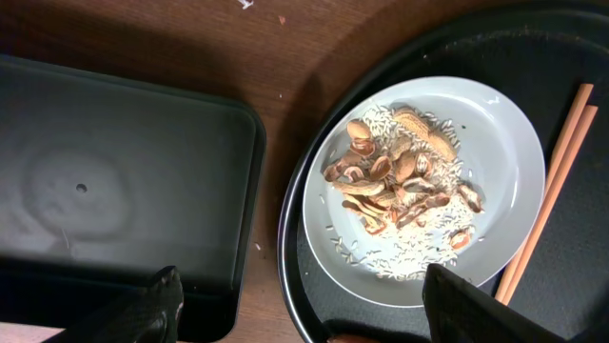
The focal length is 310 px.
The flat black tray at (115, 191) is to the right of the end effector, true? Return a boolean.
false
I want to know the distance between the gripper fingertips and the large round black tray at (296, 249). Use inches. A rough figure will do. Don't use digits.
six inches
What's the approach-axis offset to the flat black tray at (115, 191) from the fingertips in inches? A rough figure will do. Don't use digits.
five inches
